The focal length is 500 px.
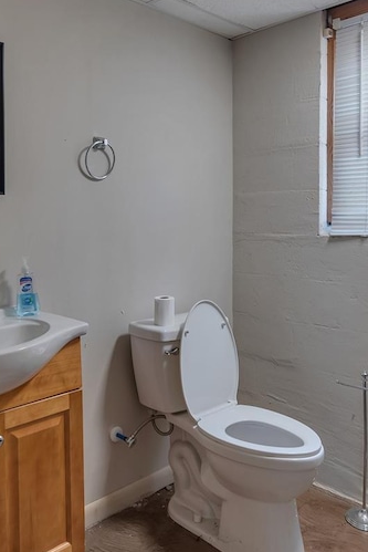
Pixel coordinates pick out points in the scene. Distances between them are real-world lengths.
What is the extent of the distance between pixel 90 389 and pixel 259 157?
1462mm

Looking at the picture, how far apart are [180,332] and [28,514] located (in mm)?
899

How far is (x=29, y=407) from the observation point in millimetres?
1522

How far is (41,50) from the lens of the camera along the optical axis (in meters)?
1.88

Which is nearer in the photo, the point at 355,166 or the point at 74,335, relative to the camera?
the point at 74,335

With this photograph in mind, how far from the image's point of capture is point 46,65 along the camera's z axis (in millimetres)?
1894

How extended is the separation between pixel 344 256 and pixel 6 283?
1499 mm

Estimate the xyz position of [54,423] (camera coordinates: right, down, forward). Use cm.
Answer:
(-42, 48, 160)

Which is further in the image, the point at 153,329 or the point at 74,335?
the point at 153,329

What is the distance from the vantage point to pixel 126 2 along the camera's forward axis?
2.17 metres

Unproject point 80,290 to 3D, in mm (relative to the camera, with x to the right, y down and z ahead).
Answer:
(-432, 60, 2048)

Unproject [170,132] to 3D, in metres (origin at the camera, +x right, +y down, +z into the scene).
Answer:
(-0.07, -0.69, 2.40)

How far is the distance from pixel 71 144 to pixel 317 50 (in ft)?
4.16

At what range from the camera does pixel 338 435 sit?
2.41 m

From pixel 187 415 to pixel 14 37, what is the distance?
1.61 m

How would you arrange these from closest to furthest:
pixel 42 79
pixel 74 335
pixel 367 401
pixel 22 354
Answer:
pixel 22 354 < pixel 74 335 < pixel 42 79 < pixel 367 401

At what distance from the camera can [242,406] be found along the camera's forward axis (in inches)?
87.1

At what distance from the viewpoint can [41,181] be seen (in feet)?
6.22

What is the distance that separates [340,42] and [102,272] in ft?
5.05

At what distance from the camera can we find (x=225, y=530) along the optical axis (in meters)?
1.96

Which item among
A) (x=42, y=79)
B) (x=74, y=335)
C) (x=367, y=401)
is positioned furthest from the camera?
(x=367, y=401)

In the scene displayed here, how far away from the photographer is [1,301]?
179 centimetres

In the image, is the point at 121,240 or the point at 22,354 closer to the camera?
the point at 22,354
